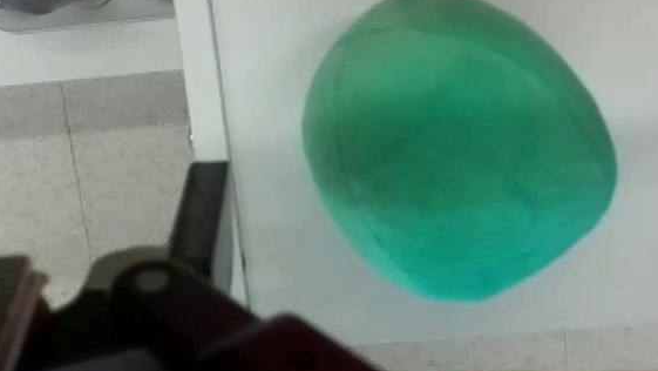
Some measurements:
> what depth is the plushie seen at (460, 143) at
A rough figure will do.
16 centimeters
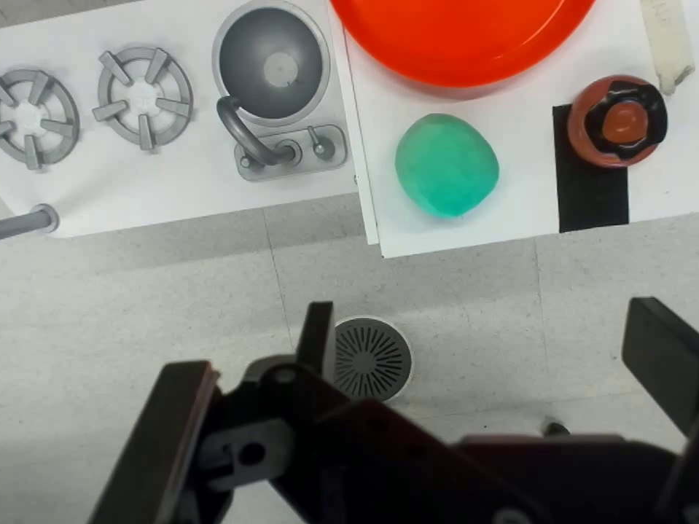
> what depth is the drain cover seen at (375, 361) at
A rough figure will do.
126 centimeters
